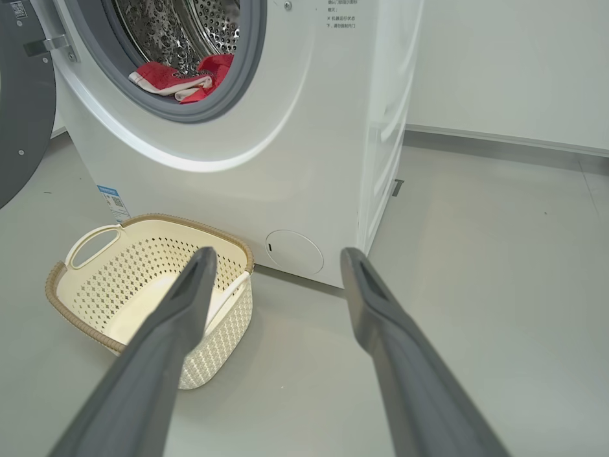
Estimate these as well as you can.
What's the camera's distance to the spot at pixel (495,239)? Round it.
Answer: 75 centimetres
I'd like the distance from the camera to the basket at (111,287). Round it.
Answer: 54 centimetres
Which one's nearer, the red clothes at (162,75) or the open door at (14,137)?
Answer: the open door
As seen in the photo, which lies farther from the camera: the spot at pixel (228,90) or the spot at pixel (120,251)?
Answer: the spot at pixel (120,251)
